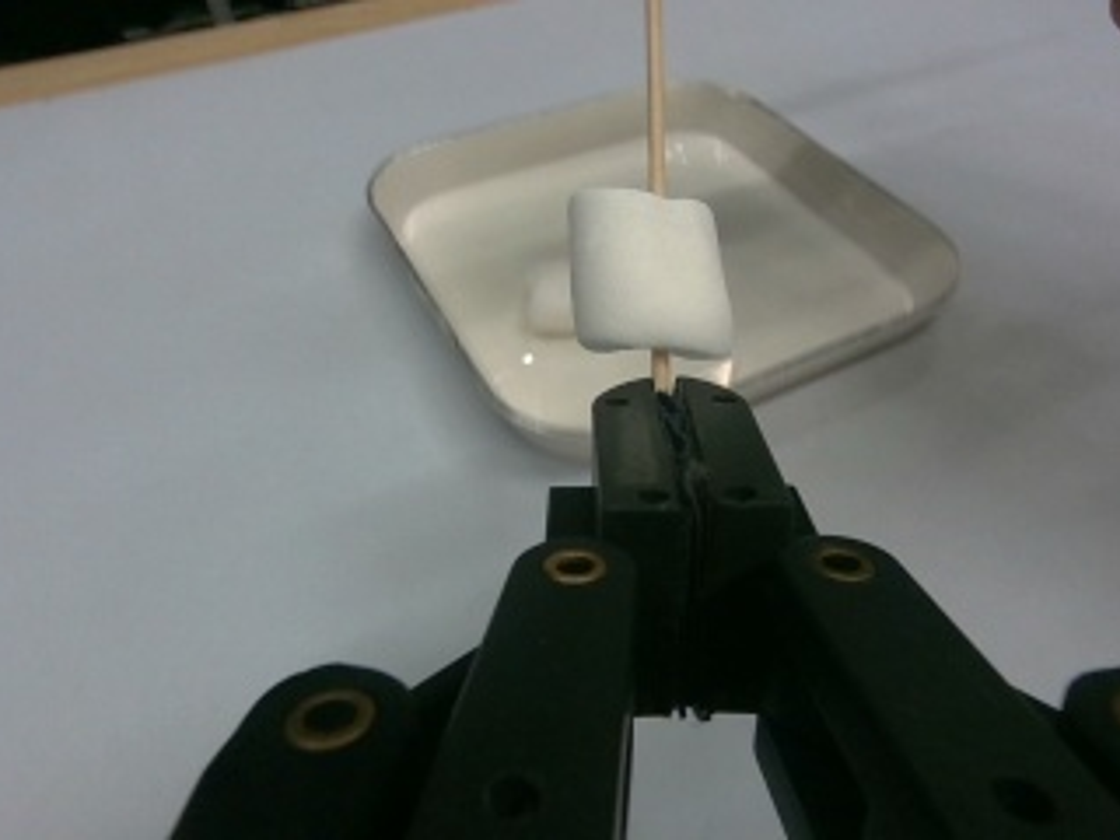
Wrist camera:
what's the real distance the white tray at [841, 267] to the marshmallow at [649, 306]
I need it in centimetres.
about 15.2 centimetres
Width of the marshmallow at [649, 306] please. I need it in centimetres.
about 2.5 centimetres
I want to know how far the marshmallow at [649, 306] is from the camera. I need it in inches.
about 4.7 inches
